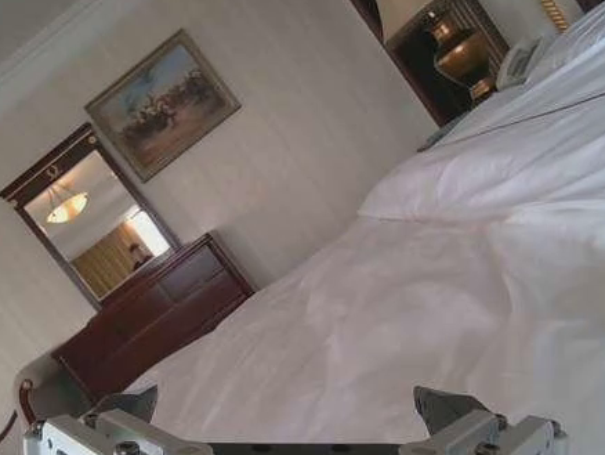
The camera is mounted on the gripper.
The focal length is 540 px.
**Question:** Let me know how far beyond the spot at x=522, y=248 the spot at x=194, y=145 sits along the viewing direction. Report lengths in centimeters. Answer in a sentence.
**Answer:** Measured from the camera, the spot at x=194, y=145 sits behind the spot at x=522, y=248 by 288 cm.

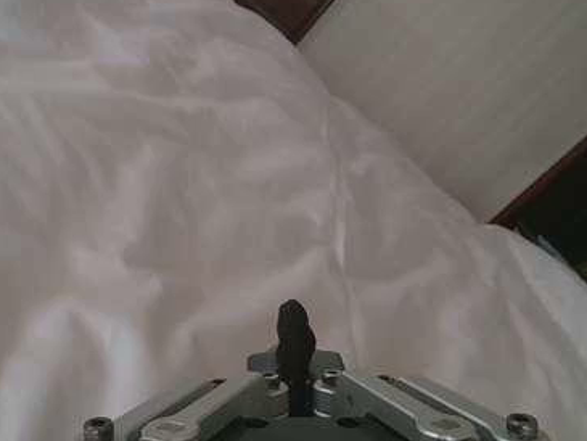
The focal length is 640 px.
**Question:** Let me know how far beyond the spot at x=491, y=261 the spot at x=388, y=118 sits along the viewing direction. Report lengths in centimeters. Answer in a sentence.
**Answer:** Measured from the camera, the spot at x=388, y=118 sits behind the spot at x=491, y=261 by 230 cm.

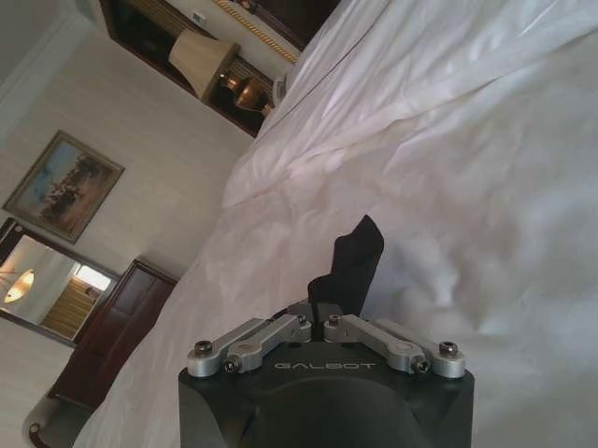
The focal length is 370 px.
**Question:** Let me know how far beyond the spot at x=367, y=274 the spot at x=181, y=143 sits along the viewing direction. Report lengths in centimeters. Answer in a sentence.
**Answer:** Measured from the camera, the spot at x=181, y=143 sits behind the spot at x=367, y=274 by 327 cm.

